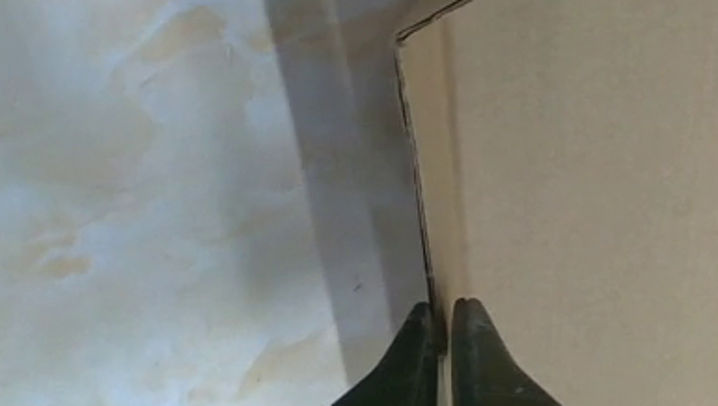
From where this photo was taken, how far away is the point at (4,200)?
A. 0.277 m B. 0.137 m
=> B.
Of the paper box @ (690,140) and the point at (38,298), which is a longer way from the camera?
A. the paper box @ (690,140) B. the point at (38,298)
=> A.
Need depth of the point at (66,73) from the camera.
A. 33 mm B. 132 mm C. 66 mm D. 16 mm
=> B.
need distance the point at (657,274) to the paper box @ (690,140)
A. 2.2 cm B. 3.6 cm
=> B.
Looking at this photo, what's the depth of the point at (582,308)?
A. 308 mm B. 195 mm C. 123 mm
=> B.
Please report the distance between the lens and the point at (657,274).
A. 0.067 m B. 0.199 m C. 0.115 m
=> B.
